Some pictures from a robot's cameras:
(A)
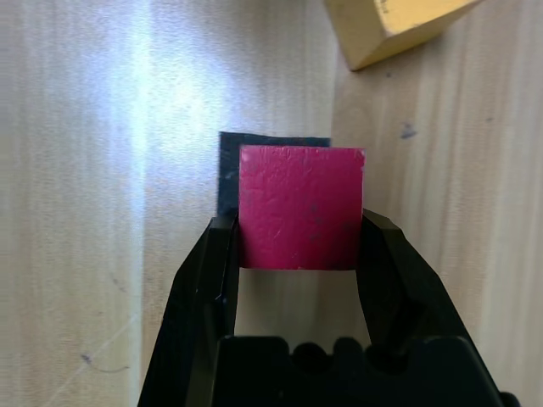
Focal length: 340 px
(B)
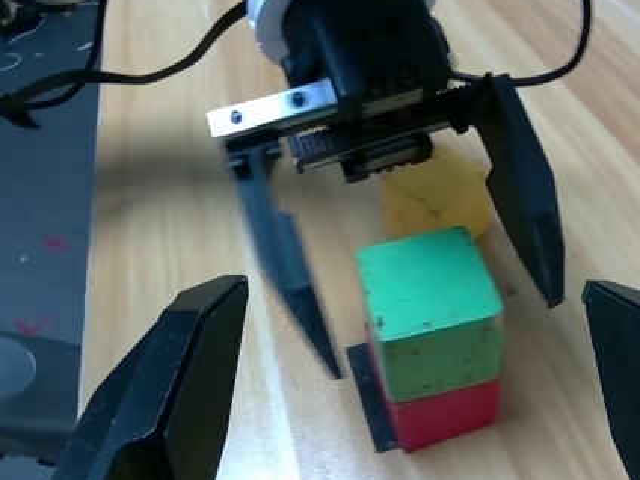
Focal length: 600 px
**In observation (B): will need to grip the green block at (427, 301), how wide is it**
~42 mm

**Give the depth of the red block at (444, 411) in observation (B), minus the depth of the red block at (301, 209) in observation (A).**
108 mm

